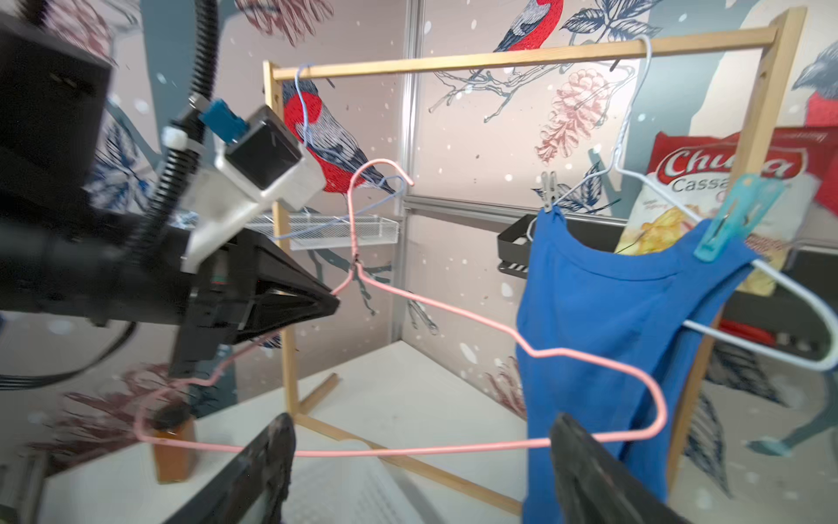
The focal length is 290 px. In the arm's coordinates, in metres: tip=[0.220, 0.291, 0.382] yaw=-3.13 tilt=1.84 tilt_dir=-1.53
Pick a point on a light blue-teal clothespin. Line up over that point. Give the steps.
Light blue-teal clothespin: pixel (755, 191)
Where the gripper would land: below the picture
Gap right in the picture ~ 0.199 m
Gap up in the picture ~ 0.107 m
Picture right, in the arm's axes = (cos(yaw), sin(yaw)) = (cos(-3.13), sin(-3.13)) = (-1.000, -0.012)
Picture up, in the arm's axes = (-sin(yaw), cos(yaw)) = (0.012, -1.000)
Move = gap right * picture right + gap up * picture up = 0.199 * (-1.000, -0.012) + 0.107 * (0.012, -1.000) = (-0.198, -0.109) m
Target = tip + move = (0.220, 0.291) + (-0.198, -0.109) = (0.022, 0.182) m
Length of the move = sqrt((-0.198)**2 + (-0.109)**2) = 0.226 m
Lined up before the move (within 0.02 m)? 0.226 >= 0.02, so no
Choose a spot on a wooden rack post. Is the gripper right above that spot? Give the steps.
Wooden rack post: pixel (757, 126)
Where the gripper would land: below the picture
Gap right in the picture ~ 0.288 m
Gap up in the picture ~ 0.202 m
Picture right, in the arm's axes = (cos(yaw), sin(yaw)) = (cos(-3.13), sin(-3.13)) = (-1.000, -0.012)
Picture up, in the arm's axes = (-sin(yaw), cos(yaw)) = (0.012, -1.000)
Move = gap right * picture right + gap up * picture up = 0.288 * (-1.000, -0.012) + 0.202 * (0.012, -1.000) = (-0.286, -0.205) m
Target = tip + move = (0.220, 0.291) + (-0.286, -0.205) = (-0.066, 0.086) m
Length of the move = sqrt((-0.286)**2 + (-0.205)**2) = 0.352 m
Lined up (within 0.02 m)? 0.352 >= 0.02, so no
